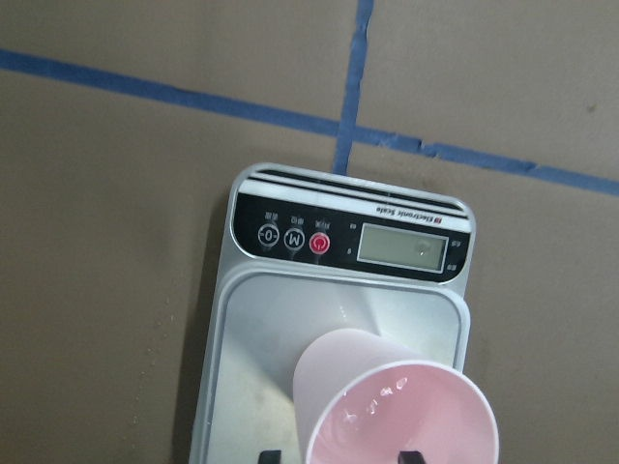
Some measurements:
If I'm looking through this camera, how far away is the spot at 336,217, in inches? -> Approximately 10.2 in
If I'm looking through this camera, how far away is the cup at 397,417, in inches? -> Approximately 8.7 in
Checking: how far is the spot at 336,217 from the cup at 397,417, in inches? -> Approximately 4.3 in
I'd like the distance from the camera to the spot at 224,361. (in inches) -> Approximately 9.5 in
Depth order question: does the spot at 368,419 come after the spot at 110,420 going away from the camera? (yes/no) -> No
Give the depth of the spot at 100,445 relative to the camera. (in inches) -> Approximately 10.2 in
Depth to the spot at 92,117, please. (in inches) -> Approximately 9.7 in
